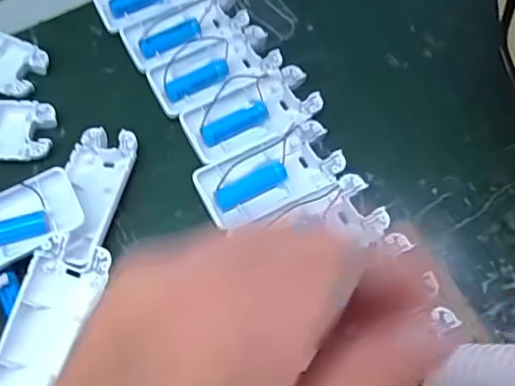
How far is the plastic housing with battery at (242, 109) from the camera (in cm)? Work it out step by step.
Opposite edges: (192, 148), (318, 91)
True size ≈ 9.7 cm
Size in the image = sqrt((318 - 192)^2 + (148 - 91)^2) = 138 px
Focal length ≈ 530 px
Distance from the camera = focal length * true size / size in the image = 530 * 9.7 / 138 = 37.3 cm
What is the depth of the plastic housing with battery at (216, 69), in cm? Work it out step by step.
Opposite edges: (159, 104), (277, 50)
True size ≈ 9.5 cm
Size in the image = sqrt((277 - 159)^2 + (104 - 50)^2) = 130 px
Distance from the camera = focal length * true size / size in the image = 530 * 9.5 / 130 = 38.7 cm
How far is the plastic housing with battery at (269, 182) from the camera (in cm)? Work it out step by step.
Opposite edges: (206, 208), (341, 151)
True size ≈ 9.7 cm
Size in the image = sqrt((341 - 206)^2 + (208 - 151)^2) = 147 px
Distance from the camera = focal length * true size / size in the image = 530 * 9.7 / 147 = 35.0 cm
